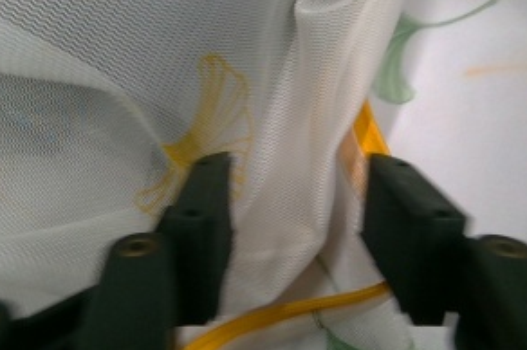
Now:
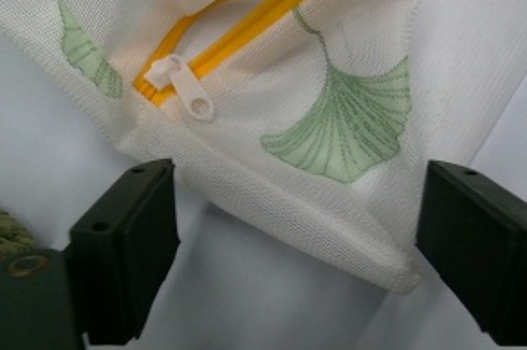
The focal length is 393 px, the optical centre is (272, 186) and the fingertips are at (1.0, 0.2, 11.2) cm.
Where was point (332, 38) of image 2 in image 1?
[338, 327]
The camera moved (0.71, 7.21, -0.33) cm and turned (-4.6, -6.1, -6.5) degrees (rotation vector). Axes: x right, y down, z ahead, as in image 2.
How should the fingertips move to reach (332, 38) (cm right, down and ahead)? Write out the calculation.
In image 1: (338, 327)
Lens distortion: small
With the camera's turn undone = (338, 327) rotated by (4.6, 6.1, 6.5) degrees = (365, 304)
Disparity in y = 304 - 38 = 266 px
Pixels from centre = 304 - 186 = 118 px
Depth = (focal length * move down - pixels from centre * move ahead) / disparity = (393 * 7.21 - 118 * (-0.33)) / 266 = (2833.53 - (-38.94)) / 266 = 2872.47 / 266 = 10.8 cm
Right of the camera = (x - centre x) * depth / focal length = (332 - 272) * 10.8 / 393 = 1.6 cm
Down from the camera = (y - centre y) * depth / focal length = (38 - 186) * 10.8 / 393 = -4.1 cm
Offset = (right, down, depth) - fingertips = (1.6, -4.1, 10.8) - (1.0, 0.2, 11.2) = (0.6, -4.3, -0.4) cm
If I closed now, would that point be between the fingertips? no
